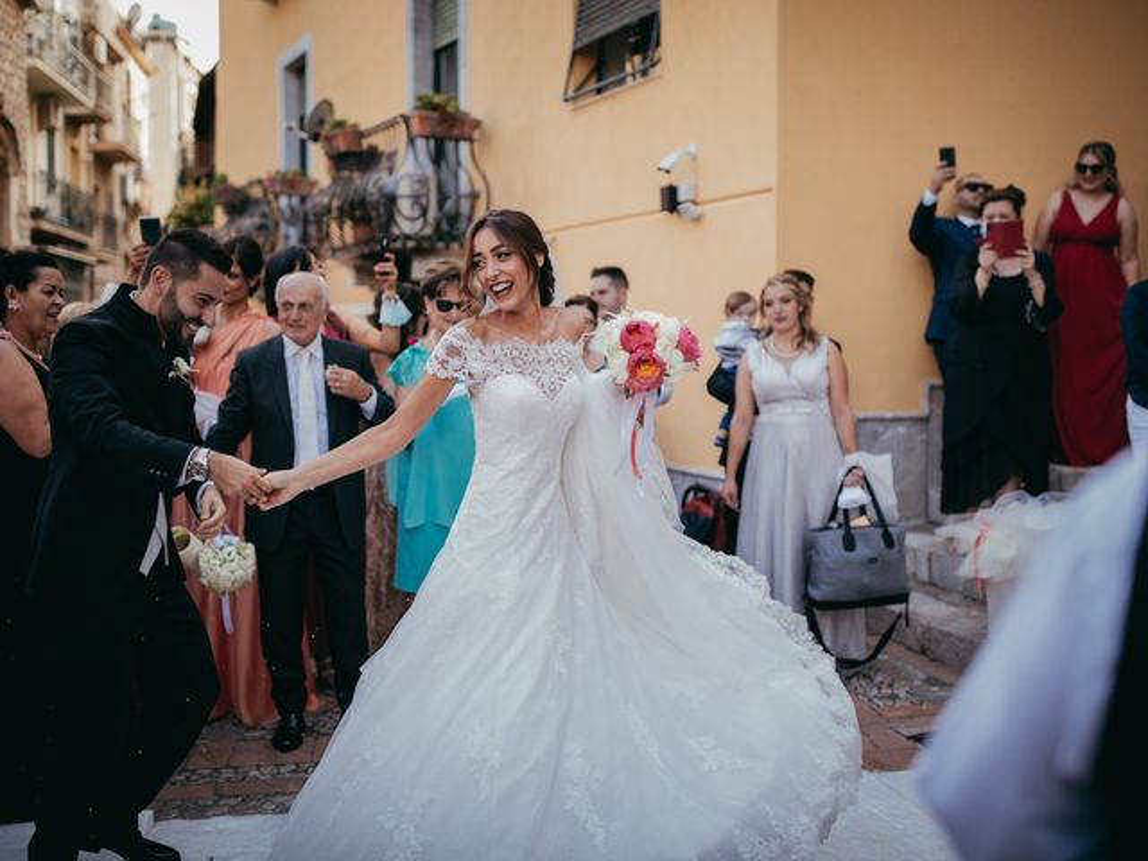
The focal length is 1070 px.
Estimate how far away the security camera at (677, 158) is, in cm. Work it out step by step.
Edges: (656, 169), (697, 148)
True size ~ 32.8 cm
Size in pixels = sqrt((697 - 656)**2 + (169 - 148)**2) = 46 px
Depth = focal length * true size / size in pixels = 1070 * 32.8 / 46 = 763.0 cm
